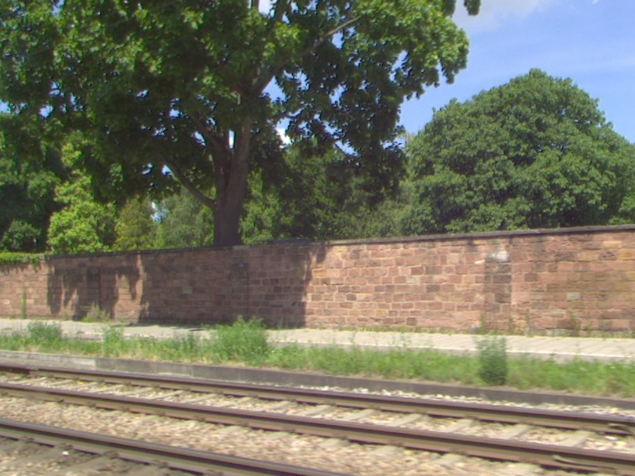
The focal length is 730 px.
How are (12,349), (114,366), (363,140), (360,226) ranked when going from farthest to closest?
1. (360,226)
2. (363,140)
3. (12,349)
4. (114,366)

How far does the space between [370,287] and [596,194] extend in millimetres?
39597

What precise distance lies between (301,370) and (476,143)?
4692cm

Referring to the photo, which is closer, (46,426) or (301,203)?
(46,426)

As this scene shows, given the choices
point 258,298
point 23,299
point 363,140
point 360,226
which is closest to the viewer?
point 258,298

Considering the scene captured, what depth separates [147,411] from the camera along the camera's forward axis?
8.69 meters

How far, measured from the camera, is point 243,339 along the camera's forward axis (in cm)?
1161

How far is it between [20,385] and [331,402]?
214 inches

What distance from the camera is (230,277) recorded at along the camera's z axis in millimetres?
19532

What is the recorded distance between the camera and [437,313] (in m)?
15.6

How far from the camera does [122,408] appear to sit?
8.86m

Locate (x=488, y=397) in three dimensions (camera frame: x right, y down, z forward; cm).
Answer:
(204, 183, 846)

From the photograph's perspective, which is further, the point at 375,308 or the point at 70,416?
the point at 375,308

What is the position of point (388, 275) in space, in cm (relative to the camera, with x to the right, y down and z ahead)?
(164, 82, 1649)

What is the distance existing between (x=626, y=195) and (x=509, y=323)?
148 ft

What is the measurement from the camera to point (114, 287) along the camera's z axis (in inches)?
889

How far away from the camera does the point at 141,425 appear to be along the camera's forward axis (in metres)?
8.00

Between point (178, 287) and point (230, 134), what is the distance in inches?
170

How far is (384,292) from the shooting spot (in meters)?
16.5

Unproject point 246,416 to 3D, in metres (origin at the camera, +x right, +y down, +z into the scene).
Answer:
(-0.74, 1.82, 7.74)

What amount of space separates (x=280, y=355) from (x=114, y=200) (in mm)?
13338

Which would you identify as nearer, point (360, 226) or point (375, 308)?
point (375, 308)

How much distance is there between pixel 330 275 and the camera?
17.5 m
